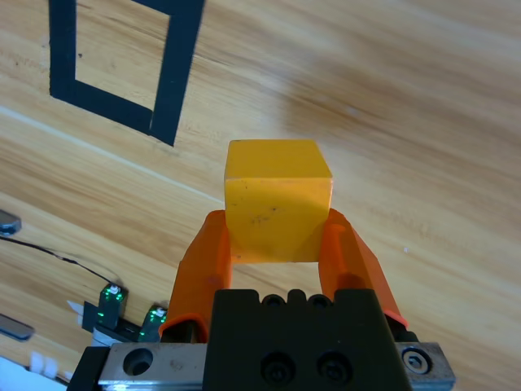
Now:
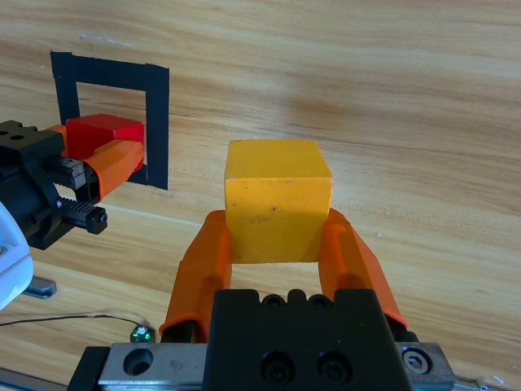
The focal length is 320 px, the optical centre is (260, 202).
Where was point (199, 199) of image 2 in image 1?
[210, 165]
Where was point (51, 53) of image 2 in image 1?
out of view
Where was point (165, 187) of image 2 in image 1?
[171, 143]
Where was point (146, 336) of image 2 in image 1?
[117, 296]
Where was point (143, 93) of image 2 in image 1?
[167, 18]
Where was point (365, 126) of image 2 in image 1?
[432, 127]
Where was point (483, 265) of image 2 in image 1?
[504, 303]
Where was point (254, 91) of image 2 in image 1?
[311, 51]
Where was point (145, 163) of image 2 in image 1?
[152, 108]
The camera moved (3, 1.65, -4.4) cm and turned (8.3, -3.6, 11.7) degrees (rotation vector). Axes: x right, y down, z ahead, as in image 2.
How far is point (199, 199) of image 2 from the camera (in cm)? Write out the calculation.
Same point in image 1: (210, 165)
Lens distortion: small
With the camera's turn undone = (210, 165) rotated by (-8.3, 3.6, -11.7) degrees = (229, 220)
Disparity in x = 229 - 199 = 30 px
Pixels from centre = 229 - 260 = -31 px
Depth = (focal length · move right - pixels from centre · move ahead) / disparity = (320 · 3 - (-31) · (-4.4)) / 30 = (960 - 136.4) / 30 = 823.6 / 30 = 27.5 cm
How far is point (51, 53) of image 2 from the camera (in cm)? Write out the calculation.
Same point in image 1: out of view, so can't triangulate
Depth ≈ 25.4 cm
